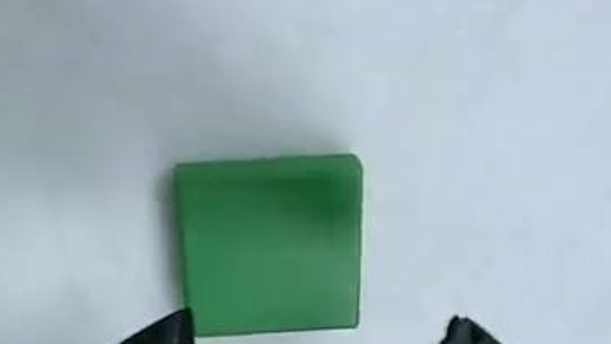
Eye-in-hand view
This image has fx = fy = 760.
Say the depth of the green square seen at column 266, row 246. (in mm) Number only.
149
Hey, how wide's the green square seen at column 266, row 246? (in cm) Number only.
3.6
